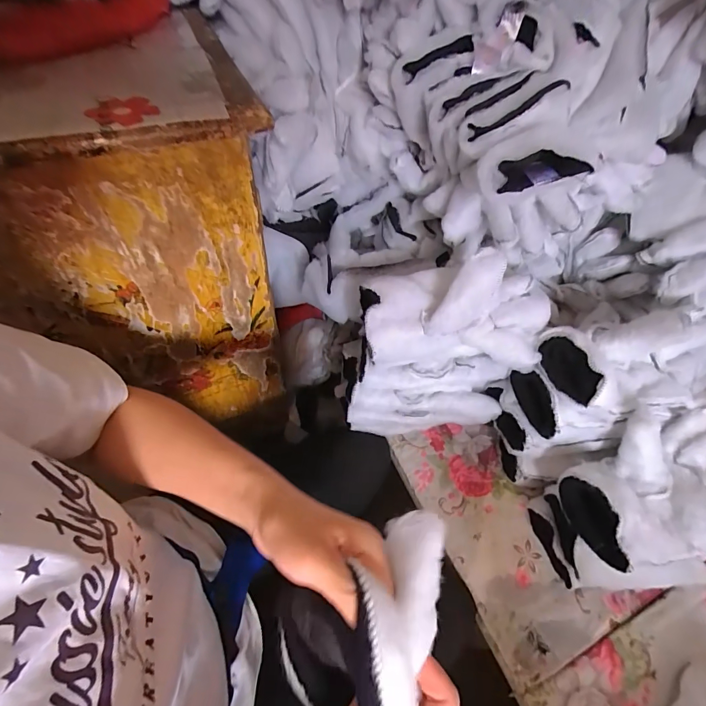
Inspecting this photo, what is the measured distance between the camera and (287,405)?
753 mm

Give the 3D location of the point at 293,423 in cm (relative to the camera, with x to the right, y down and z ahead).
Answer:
(-11.9, 14.0, 75.8)

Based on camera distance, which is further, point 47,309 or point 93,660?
point 47,309

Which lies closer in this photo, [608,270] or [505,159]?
[505,159]

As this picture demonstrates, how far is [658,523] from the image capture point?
421mm

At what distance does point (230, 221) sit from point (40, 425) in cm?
24.0

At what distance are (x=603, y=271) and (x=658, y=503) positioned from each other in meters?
0.338

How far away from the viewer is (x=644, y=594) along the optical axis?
49.8 centimetres

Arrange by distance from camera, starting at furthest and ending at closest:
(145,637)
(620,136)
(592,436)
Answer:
1. (592,436)
2. (620,136)
3. (145,637)

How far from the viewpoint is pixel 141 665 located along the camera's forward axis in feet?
0.784

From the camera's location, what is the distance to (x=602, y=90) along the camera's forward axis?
0.397m

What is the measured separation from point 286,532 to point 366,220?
22.08 inches

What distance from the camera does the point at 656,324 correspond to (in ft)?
1.410

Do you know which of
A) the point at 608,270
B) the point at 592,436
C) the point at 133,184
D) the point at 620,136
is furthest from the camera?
the point at 608,270

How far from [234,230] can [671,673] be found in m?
0.700

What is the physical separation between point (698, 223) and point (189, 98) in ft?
1.995

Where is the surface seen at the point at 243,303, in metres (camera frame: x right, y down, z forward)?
(-0.140, -0.063, 0.485)

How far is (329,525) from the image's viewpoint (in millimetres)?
244

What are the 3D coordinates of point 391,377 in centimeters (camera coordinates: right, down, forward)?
(5.2, 3.3, 51.1)

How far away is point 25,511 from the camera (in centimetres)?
21.2

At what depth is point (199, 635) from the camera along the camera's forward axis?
1.078 feet

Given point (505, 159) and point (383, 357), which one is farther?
point (383, 357)

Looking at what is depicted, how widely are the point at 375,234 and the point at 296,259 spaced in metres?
0.151
